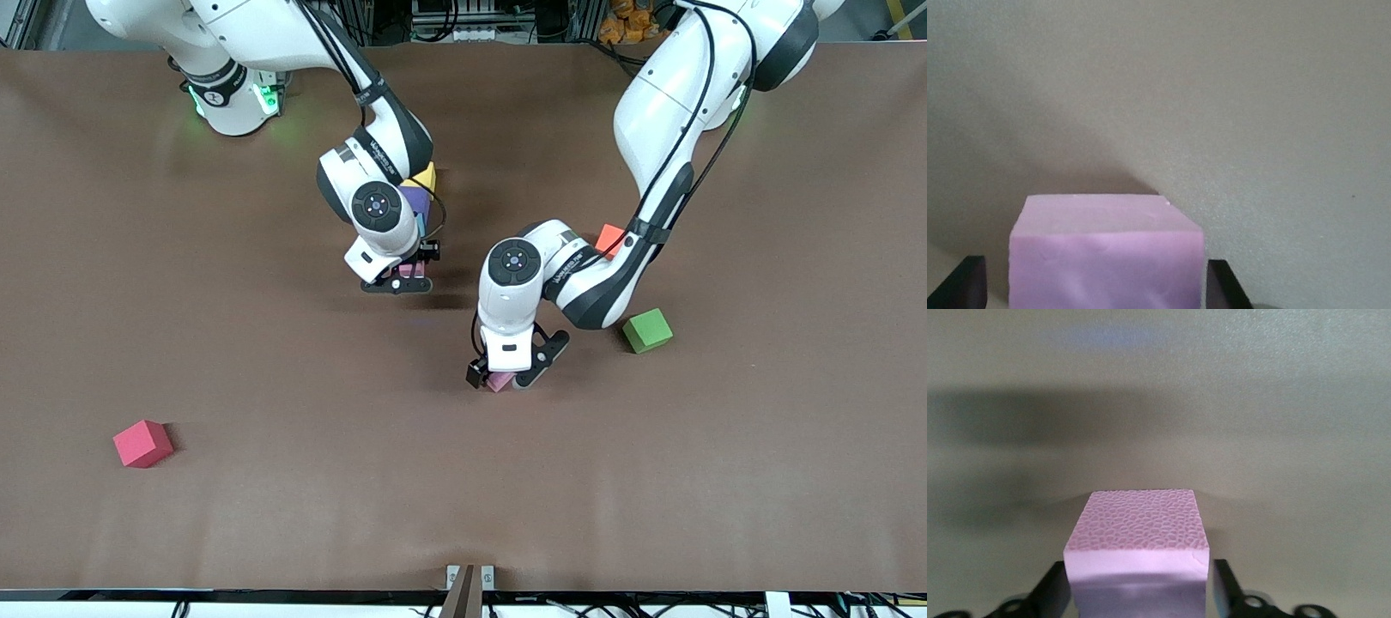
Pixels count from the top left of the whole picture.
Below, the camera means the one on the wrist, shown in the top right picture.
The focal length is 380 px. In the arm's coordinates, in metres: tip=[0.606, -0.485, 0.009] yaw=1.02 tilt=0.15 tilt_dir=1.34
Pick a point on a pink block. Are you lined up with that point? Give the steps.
Pink block: pixel (1106, 282)
Where the gripper would land: (1097, 277)
Offset right in the image ≈ 0.000 m
Offset up in the image ≈ 0.020 m
Image right, in the arm's axes = (cos(yaw), sin(yaw)) = (cos(1.02), sin(1.02)) = (0.523, 0.852)
Image up, in the arm's axes = (-sin(yaw), cos(yaw)) = (-0.852, 0.523)
Move = offset right × image right + offset up × image up = 0.000 × (0.523, 0.852) + 0.020 × (-0.852, 0.523) = (-0.017, 0.010) m
Target = tip + move = (0.606, -0.485) + (-0.017, 0.010) = (0.589, -0.475) m
Length of the move = √((-0.017)² + 0.010²) = 0.01972 m
Lined up (within 0.02 m)? 0.01972 < 0.02, so yes
